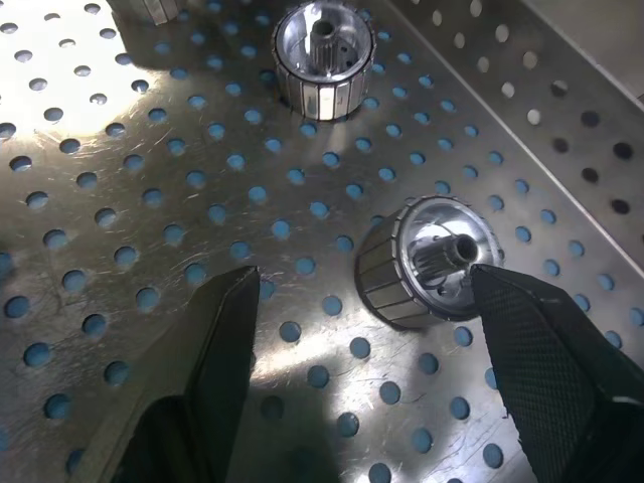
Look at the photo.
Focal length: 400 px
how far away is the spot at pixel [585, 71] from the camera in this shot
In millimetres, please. ~137 millimetres
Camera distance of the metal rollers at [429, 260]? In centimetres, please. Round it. ~11 centimetres
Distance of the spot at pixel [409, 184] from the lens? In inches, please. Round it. ~6 inches
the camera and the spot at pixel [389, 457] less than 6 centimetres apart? No
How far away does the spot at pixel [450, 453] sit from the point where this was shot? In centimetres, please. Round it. ~11 centimetres
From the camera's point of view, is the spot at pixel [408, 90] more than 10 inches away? No
